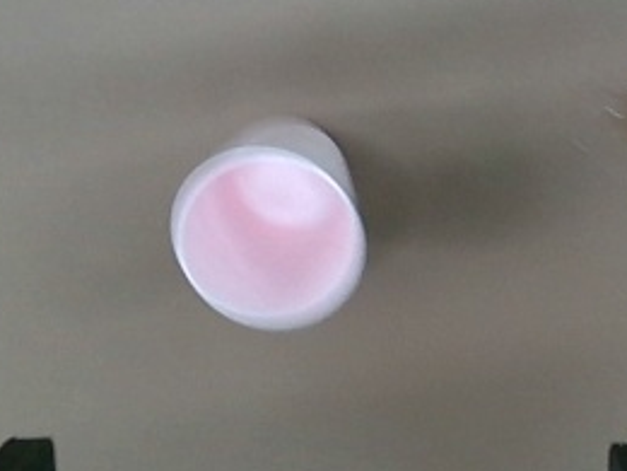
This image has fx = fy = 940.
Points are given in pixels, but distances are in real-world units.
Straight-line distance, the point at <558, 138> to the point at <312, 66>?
roughly 12 cm
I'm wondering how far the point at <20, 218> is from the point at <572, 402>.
approx 30 cm
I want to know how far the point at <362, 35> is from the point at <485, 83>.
6 cm
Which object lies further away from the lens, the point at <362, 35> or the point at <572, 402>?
The point at <572, 402> is further away.
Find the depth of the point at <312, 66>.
It's about 44 cm away.
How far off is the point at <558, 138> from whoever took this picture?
Roughly 44 cm.
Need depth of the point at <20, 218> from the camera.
I'd estimate 48 cm.
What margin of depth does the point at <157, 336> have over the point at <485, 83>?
My estimate is 7 cm.
